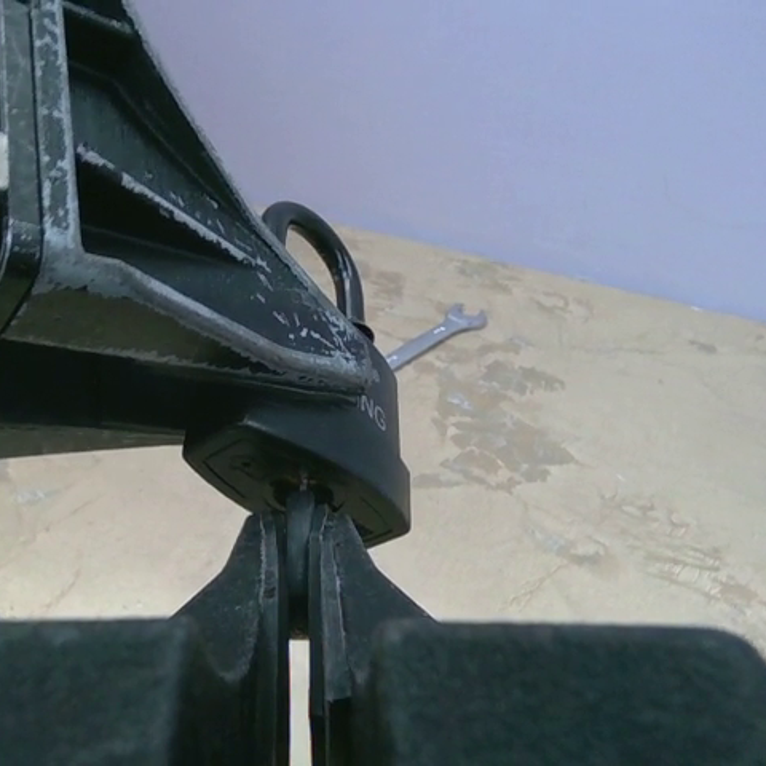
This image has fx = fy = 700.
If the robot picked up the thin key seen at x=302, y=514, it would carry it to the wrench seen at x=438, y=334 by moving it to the right in the frame.
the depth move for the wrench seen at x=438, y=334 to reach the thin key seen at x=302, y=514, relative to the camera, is closer
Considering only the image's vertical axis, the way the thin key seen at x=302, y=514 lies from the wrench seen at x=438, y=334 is down.
